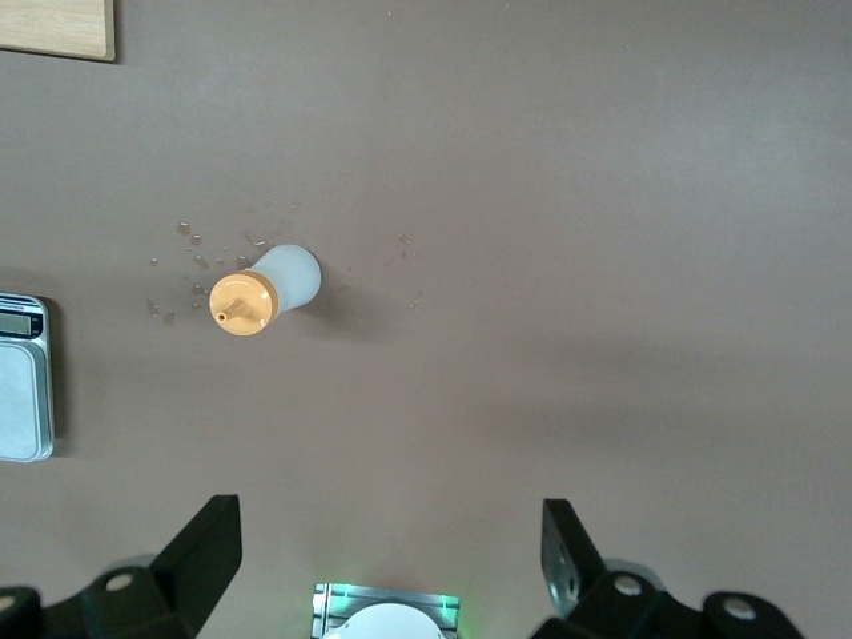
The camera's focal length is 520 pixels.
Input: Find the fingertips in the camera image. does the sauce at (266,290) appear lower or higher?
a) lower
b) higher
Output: b) higher
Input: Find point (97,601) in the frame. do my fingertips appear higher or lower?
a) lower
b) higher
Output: b) higher
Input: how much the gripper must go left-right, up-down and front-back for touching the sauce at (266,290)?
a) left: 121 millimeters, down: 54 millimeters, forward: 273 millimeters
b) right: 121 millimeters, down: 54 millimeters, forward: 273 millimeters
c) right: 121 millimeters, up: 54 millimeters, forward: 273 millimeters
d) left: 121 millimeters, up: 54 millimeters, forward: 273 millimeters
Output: d) left: 121 millimeters, up: 54 millimeters, forward: 273 millimeters
